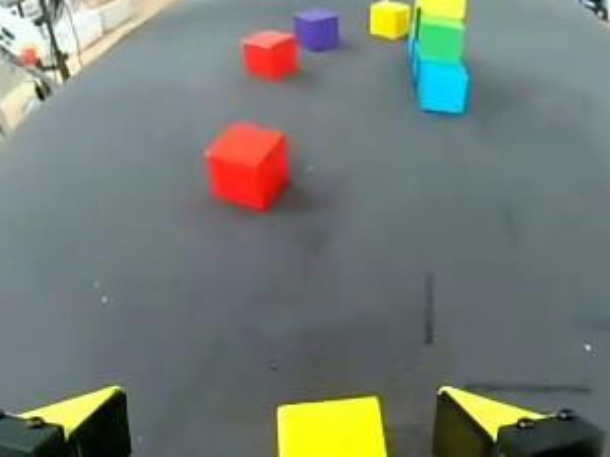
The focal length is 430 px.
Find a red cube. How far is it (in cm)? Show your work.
Pixel: (250, 154)
Edge pixels: (237, 201), (258, 128)
Size in pixels = sqrt((258 - 237)^2 + (201 - 128)^2) = 76 px
Actual size ≈ 3.9 cm
Distance = focal length * actual size / size in pixels = 430 * 3.9 / 76 = 22.1 cm
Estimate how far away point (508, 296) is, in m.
0.173
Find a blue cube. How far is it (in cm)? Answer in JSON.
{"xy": [441, 79], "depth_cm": 26.2}
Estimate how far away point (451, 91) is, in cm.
26.5
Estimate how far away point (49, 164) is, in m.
0.263
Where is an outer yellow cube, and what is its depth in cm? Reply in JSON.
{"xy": [389, 17], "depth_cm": 36.3}
